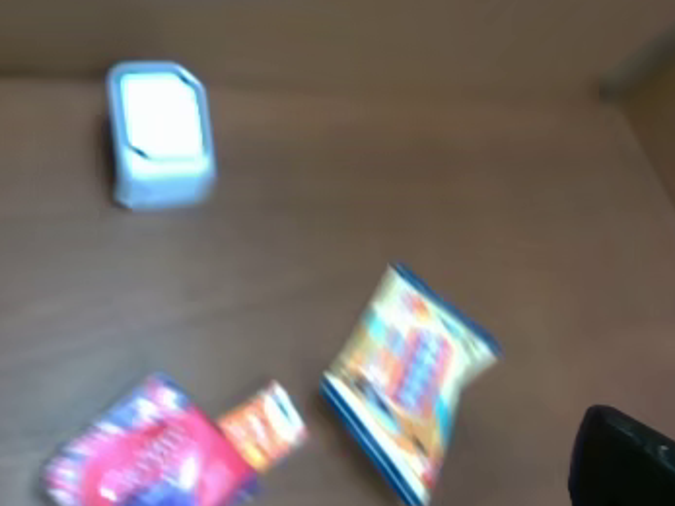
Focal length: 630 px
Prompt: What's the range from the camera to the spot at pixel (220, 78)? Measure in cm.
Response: It's about 74.5 centimetres away.

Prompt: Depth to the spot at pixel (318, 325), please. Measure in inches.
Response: Looks like 26.7 inches.

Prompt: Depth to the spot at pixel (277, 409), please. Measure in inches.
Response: Looks like 23.2 inches.

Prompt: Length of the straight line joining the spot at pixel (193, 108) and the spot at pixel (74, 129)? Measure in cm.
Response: I'd say 13.7 centimetres.

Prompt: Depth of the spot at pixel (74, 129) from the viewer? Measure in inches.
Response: The depth is 24.9 inches.

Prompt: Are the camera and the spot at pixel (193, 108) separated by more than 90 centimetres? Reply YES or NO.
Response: NO

